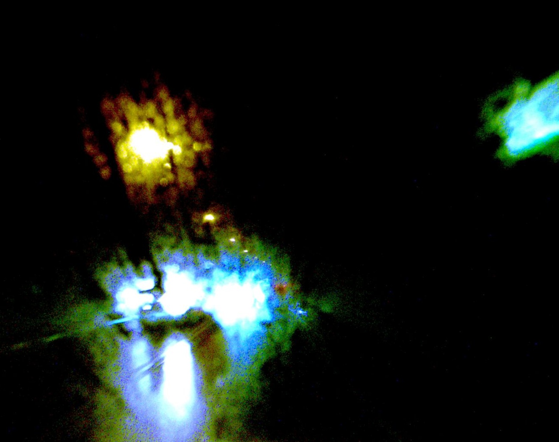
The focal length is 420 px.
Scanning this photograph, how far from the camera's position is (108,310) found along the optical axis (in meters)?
18.5

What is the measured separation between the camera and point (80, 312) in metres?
16.1

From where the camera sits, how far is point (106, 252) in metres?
19.1

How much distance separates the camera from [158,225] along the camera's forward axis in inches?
900

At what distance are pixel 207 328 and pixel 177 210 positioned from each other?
281 inches

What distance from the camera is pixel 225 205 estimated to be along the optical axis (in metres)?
18.9

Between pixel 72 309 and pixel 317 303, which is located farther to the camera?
pixel 317 303

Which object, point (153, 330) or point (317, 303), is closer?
point (153, 330)

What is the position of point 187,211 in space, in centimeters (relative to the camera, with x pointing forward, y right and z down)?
(2024, -442, -45)

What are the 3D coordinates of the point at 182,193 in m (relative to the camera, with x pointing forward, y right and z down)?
(15.34, -3.55, -0.98)

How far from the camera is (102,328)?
47.0 ft

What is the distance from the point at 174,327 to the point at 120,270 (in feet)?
23.3

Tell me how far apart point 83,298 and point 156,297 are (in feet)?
11.4

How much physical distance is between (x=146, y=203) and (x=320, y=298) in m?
11.4

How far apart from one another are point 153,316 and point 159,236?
38.6ft

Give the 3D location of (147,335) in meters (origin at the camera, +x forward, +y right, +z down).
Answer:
(15.10, -4.95, 4.18)

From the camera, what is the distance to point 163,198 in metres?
17.1

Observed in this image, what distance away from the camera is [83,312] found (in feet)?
52.9

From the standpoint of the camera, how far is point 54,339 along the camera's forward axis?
434 inches

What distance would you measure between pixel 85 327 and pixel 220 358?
6.94 m
